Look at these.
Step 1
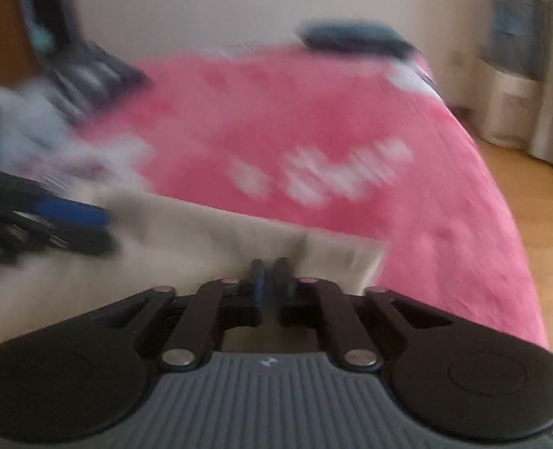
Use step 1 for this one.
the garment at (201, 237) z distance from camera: 17.8 cm
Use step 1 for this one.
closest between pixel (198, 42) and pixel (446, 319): Pixel (446, 319)
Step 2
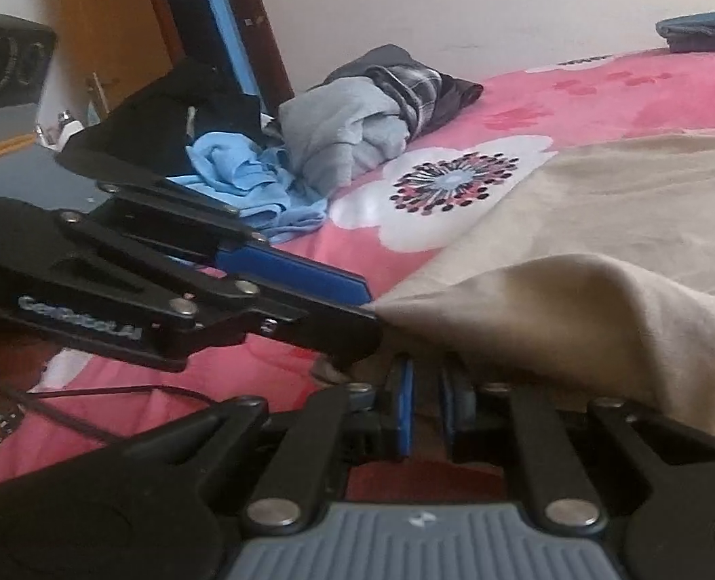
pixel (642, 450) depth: 6.7 cm
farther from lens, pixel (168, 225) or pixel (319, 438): Pixel (168, 225)
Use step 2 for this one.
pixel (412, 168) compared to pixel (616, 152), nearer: Pixel (616, 152)
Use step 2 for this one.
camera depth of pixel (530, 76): 84.1 cm
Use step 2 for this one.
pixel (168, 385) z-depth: 32.7 cm
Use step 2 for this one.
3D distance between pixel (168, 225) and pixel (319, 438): 16.0 cm
